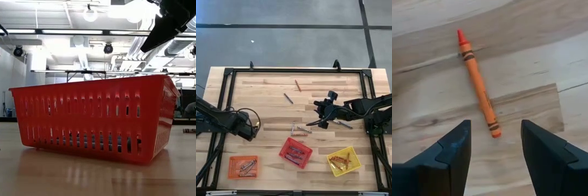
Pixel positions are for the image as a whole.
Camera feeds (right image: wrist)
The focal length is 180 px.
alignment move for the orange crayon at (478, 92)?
Depth aside, aligning with the orange crayon at (478, 92) needs a move of 0.013m left and 0.010m up.

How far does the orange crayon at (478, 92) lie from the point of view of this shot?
In this image, the depth of the orange crayon at (478, 92) is roughly 0.145m.

